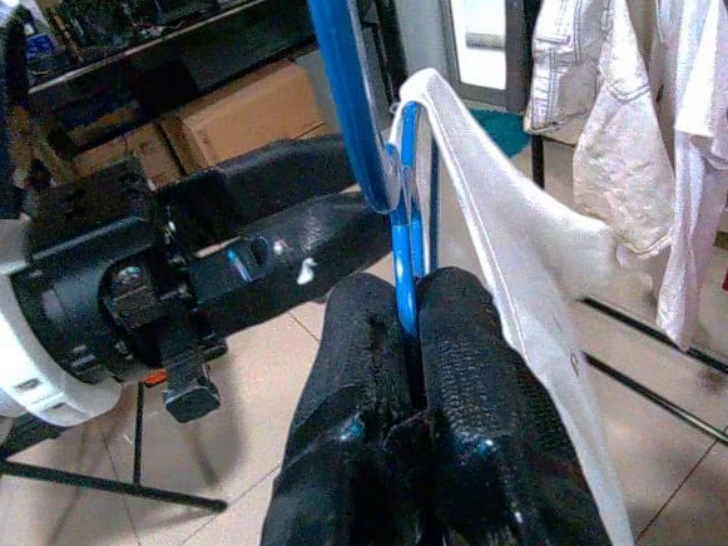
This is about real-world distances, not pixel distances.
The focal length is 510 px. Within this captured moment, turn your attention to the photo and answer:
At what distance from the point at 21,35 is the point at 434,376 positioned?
4.82 inches

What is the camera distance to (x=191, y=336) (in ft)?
0.440

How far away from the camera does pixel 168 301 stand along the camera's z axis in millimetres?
129

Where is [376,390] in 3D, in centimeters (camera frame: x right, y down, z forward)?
(0.2, 1.5, 6.4)

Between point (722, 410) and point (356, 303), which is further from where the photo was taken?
point (722, 410)

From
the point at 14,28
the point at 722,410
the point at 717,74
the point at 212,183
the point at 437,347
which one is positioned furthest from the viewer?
the point at 722,410

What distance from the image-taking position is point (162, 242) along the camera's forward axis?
0.128 metres

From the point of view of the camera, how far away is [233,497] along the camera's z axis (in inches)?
42.96

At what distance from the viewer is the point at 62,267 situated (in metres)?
0.119

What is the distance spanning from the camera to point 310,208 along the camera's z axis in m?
0.133

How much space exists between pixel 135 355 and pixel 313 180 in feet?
0.265

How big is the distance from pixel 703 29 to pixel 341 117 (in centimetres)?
61.6

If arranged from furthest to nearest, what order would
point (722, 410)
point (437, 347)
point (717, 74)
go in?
point (722, 410)
point (717, 74)
point (437, 347)

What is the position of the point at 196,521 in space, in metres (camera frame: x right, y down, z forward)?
(-0.349, 0.520, 1.070)

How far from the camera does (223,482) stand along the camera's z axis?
1.125m

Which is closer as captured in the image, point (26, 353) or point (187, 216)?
point (26, 353)

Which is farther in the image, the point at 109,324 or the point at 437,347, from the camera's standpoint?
the point at 109,324

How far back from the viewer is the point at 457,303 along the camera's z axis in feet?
0.260

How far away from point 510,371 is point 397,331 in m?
0.019

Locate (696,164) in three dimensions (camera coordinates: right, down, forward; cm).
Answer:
(36.9, -12.0, 54.1)

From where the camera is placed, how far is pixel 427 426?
63mm

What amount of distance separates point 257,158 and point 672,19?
633 mm
